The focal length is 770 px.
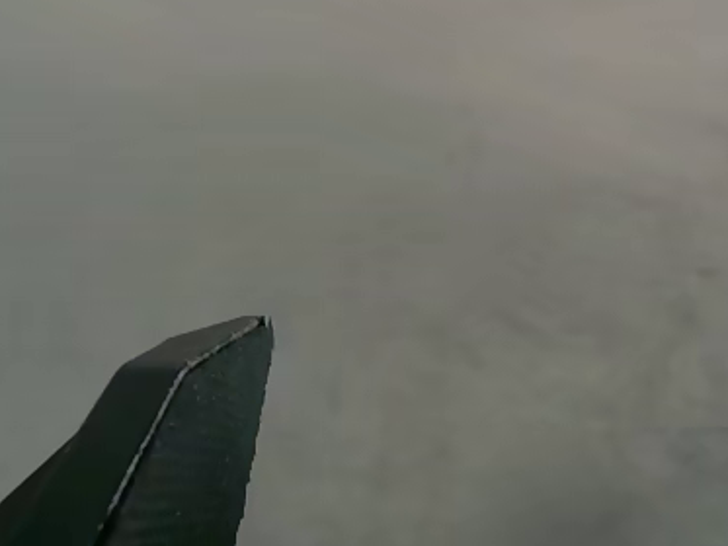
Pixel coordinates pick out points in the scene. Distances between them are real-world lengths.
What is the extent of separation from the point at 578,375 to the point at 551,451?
1.03 inches

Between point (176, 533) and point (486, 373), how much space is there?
0.118m

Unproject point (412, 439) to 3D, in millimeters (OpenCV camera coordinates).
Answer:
(11, 36, 164)

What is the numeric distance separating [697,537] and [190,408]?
11.4 centimetres

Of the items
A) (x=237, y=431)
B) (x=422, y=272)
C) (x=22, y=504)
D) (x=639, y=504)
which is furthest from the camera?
(x=422, y=272)

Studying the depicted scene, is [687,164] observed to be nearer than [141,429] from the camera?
No

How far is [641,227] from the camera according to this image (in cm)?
23.3

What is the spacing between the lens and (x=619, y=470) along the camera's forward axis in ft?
0.520

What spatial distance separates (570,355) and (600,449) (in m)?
0.030

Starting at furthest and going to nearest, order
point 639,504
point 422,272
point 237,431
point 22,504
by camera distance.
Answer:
1. point 422,272
2. point 639,504
3. point 237,431
4. point 22,504

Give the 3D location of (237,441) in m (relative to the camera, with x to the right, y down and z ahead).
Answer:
(-0.014, 0.020, 0.091)

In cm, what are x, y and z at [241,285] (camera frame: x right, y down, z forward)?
(-3.1, 0.3, 20.4)

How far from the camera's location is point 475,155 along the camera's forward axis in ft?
0.853

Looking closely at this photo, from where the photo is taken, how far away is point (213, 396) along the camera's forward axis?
8.3 cm

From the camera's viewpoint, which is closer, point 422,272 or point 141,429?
point 141,429

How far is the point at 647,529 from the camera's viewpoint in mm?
146

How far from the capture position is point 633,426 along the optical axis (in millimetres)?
169

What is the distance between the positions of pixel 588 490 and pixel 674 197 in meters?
0.130

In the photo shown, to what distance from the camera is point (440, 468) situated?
0.158 meters

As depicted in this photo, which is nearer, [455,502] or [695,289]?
[455,502]

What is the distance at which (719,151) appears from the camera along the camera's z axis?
0.891 ft

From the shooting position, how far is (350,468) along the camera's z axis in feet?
0.518
